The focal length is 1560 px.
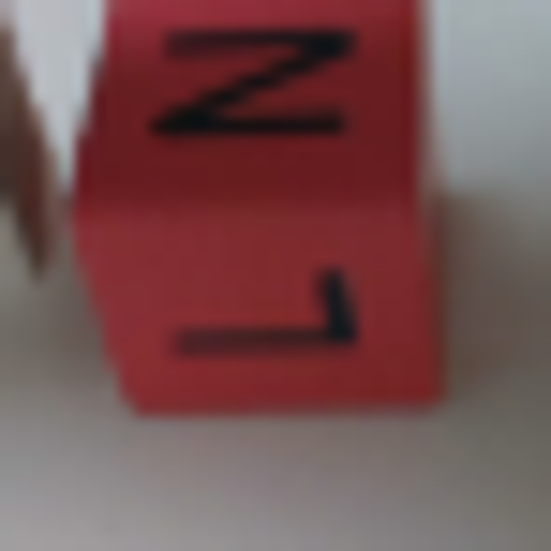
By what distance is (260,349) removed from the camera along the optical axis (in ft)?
0.526

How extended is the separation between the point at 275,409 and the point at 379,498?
1.5 centimetres

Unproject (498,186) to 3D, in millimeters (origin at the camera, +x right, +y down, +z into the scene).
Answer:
(27, -11, 189)

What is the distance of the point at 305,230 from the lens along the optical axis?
0.469ft

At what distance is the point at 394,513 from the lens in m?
0.164

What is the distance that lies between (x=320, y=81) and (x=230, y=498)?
4.7 centimetres

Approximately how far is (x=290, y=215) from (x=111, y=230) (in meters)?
0.017

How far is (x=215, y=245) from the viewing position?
14.6cm

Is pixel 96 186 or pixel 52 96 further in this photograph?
pixel 52 96

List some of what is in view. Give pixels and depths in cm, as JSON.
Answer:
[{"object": "pink block", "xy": [275, 215], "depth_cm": 14.1}]

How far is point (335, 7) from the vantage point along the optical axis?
155 millimetres

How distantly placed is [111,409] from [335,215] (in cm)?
4.6

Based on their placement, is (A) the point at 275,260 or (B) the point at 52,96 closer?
(A) the point at 275,260

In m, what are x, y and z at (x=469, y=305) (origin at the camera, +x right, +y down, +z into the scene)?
(0.022, 0.003, 0.178)

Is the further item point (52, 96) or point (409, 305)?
point (52, 96)

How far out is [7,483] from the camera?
6.73 inches

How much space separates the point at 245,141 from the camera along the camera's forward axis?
0.145 meters

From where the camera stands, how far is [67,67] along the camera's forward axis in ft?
0.673
